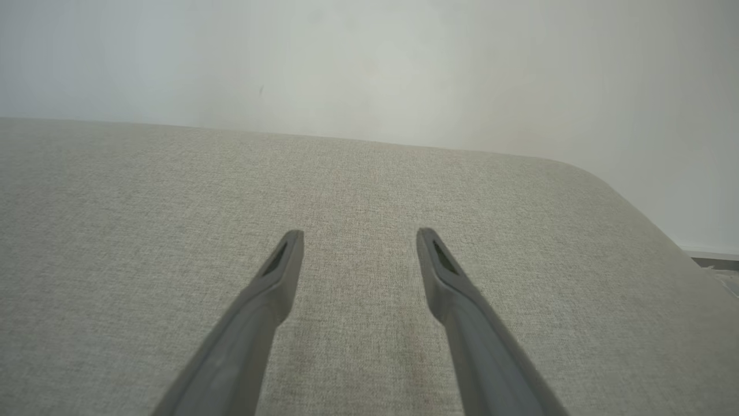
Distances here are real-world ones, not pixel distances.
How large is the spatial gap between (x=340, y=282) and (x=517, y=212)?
17.1 centimetres

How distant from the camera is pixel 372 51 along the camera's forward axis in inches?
16.85

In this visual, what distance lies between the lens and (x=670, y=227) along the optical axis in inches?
23.58

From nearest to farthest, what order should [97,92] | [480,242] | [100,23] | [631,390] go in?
[631,390] < [480,242] < [100,23] < [97,92]

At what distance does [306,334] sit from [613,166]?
0.652 metres

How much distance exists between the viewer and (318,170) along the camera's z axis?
26.1 centimetres

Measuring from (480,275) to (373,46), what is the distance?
0.398 m

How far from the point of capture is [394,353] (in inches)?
5.53

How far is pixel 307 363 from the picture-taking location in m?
0.133

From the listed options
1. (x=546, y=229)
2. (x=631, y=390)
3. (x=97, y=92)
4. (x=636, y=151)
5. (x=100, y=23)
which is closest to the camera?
(x=631, y=390)

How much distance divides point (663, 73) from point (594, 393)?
57.4cm

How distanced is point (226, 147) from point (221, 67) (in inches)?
10.25

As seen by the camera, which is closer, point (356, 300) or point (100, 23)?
point (356, 300)

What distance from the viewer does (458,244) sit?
0.668ft

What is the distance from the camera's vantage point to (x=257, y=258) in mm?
174

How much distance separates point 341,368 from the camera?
133mm

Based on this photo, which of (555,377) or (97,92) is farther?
(97,92)

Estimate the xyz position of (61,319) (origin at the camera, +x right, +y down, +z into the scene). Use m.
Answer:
(-0.156, 0.044, 0.134)

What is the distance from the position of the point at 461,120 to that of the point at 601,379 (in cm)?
44.2

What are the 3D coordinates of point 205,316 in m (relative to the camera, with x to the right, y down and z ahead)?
(-0.085, 0.044, 0.143)

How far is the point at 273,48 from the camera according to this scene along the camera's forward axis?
1.402ft

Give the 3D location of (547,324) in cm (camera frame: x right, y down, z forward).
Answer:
(10.2, 5.4, 16.2)

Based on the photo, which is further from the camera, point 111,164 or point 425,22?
point 425,22
